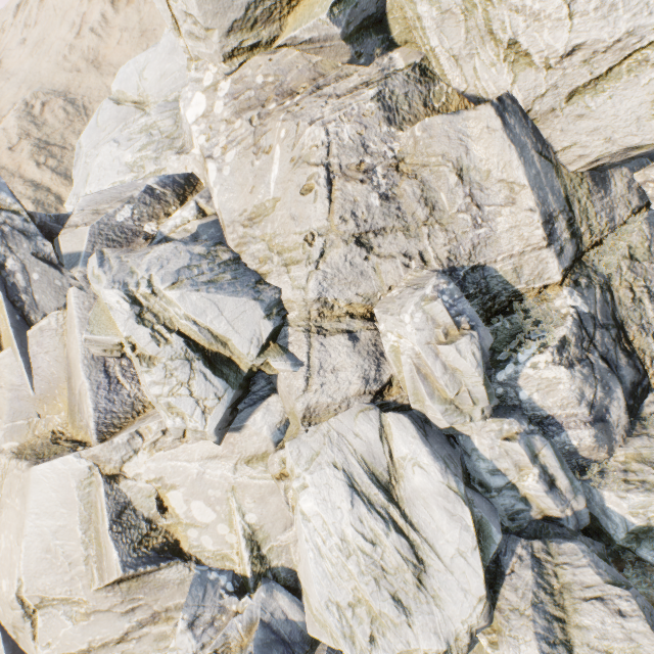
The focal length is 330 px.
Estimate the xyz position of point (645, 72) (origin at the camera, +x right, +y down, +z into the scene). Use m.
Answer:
(7.75, -6.21, 7.96)

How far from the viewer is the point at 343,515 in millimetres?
8453

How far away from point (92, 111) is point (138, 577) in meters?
28.8

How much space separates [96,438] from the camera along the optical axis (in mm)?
10008

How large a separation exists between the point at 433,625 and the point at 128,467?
9.27 m

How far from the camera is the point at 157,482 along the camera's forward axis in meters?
9.85

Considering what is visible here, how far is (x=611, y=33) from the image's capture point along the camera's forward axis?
25.0ft

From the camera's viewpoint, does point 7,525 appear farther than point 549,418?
Yes

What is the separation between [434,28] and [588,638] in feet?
49.6

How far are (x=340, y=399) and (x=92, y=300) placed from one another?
8567 mm

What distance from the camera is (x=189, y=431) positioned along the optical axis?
9609mm

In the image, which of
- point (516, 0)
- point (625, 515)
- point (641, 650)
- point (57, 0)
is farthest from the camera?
point (57, 0)

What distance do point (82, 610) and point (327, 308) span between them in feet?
38.4

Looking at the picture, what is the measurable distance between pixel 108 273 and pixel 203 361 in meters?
3.95

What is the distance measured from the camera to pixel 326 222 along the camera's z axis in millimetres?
9461

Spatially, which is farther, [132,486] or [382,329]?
[132,486]

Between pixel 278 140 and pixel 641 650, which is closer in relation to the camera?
pixel 641 650

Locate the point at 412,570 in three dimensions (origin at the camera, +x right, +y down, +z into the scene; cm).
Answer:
(208, 595, 798)

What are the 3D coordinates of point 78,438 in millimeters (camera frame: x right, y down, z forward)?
(-7782, 3499, 10227)

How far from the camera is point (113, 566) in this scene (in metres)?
9.61

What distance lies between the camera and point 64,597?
387 inches

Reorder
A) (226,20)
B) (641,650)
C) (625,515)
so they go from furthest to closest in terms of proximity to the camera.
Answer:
(226,20) > (625,515) > (641,650)

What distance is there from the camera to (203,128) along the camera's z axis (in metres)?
11.0
